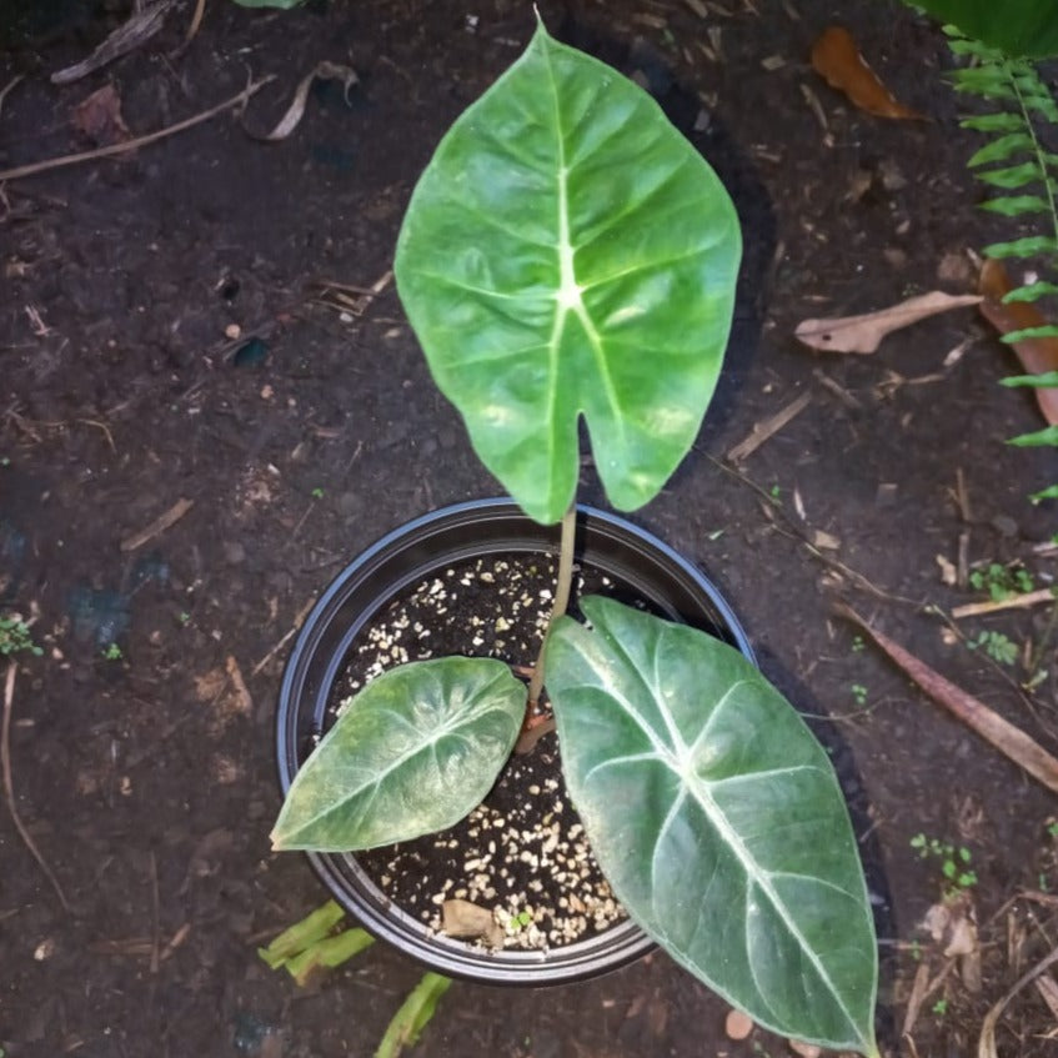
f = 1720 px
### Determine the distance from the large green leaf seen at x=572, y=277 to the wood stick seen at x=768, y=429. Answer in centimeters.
Just about 27.2 cm.

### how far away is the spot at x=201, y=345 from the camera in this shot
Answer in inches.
Maybe 28.7 in.

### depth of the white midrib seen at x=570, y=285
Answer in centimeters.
Roughly 47.2 cm from the viewpoint.

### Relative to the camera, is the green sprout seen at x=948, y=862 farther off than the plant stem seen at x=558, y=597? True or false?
true

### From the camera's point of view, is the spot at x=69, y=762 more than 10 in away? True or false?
true

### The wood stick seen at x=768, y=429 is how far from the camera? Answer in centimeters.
The wood stick seen at x=768, y=429 sits about 72.7 cm away.

